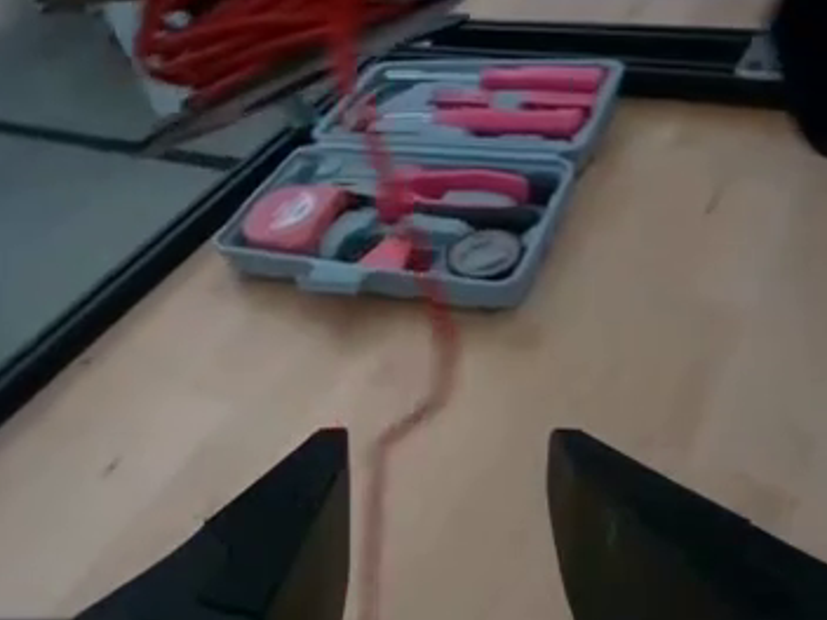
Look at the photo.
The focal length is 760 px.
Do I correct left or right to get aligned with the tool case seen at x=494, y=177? right
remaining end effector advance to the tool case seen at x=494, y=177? 38.1 centimeters
